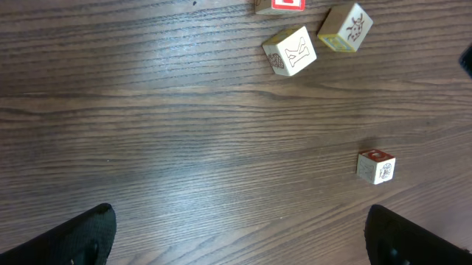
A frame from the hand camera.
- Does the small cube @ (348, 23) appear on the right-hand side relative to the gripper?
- Yep
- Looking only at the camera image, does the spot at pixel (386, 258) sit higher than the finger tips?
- Nope
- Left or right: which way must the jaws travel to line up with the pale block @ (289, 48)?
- Right
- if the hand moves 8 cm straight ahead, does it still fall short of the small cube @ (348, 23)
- Yep
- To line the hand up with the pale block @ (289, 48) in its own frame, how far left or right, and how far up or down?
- Right 0.043 m; up 0.048 m
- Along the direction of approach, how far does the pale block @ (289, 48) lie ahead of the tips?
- ~0.134 m
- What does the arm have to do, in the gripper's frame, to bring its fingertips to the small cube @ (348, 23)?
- Right 0.097 m; up 0.067 m; forward 0.157 m
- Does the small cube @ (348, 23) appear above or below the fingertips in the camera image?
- Above
